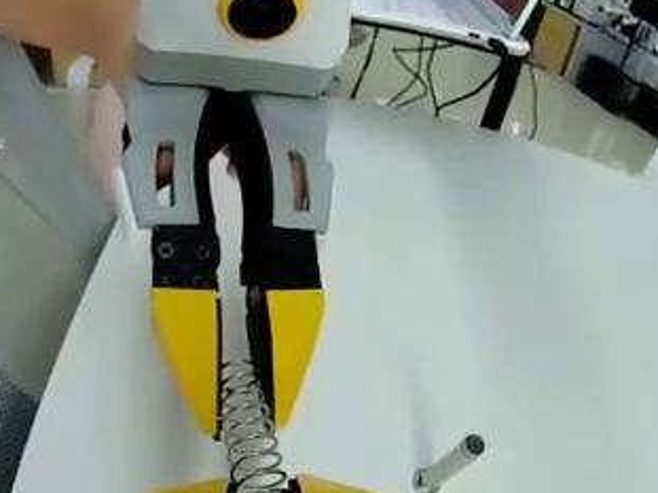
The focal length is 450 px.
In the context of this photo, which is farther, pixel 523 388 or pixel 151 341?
pixel 523 388

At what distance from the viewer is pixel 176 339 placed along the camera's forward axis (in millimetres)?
128

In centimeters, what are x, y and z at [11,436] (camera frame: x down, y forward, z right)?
(11.3, 20.0, -18.6)

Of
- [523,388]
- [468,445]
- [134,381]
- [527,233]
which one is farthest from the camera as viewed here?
[527,233]

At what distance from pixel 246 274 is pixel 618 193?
0.65 meters

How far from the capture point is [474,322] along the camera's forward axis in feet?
1.06

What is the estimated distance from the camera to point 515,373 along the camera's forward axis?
11.59 inches

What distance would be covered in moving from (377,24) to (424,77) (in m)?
0.49

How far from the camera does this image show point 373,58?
922 millimetres

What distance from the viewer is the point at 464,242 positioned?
1.293 ft

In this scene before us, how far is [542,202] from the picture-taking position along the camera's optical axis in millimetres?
490

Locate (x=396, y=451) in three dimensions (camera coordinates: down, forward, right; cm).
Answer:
(11.4, 23.5, 4.2)

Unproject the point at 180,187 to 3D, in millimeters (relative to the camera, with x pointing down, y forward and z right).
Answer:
(-21, 145, -49)

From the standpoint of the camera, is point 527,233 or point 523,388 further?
point 527,233

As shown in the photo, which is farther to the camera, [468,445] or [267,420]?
[468,445]

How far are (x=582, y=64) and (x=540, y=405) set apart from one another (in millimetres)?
5243

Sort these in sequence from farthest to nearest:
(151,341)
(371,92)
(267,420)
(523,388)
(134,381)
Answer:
(371,92)
(523,388)
(151,341)
(134,381)
(267,420)

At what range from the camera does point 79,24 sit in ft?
0.63

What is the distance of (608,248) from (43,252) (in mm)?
561

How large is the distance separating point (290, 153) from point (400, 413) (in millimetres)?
169

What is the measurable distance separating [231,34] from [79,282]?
237mm

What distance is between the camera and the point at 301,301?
148 mm

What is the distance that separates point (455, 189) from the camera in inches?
18.05
